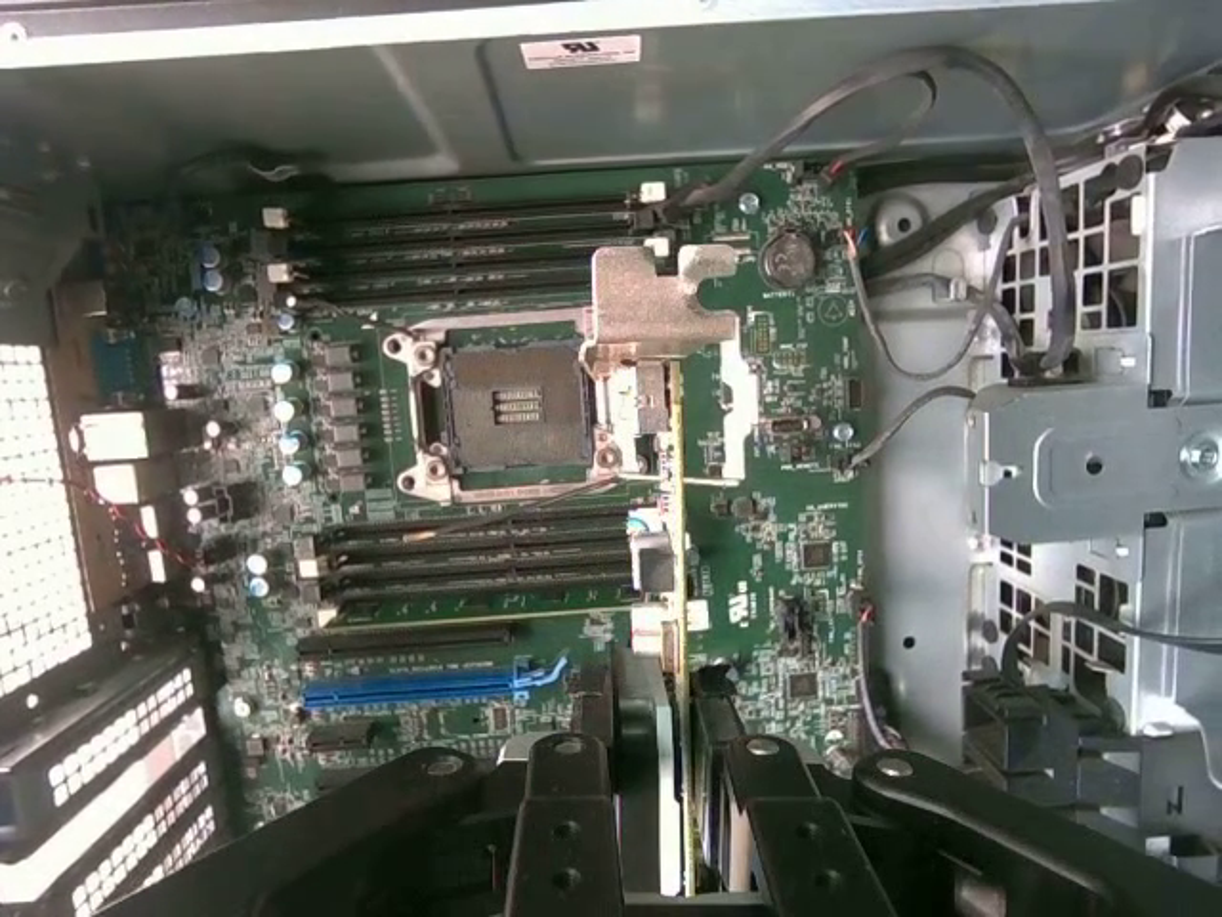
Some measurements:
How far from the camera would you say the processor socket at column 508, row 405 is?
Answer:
30.7 cm
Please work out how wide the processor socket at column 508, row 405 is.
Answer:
5.8 cm
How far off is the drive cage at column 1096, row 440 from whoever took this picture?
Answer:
23.7 cm
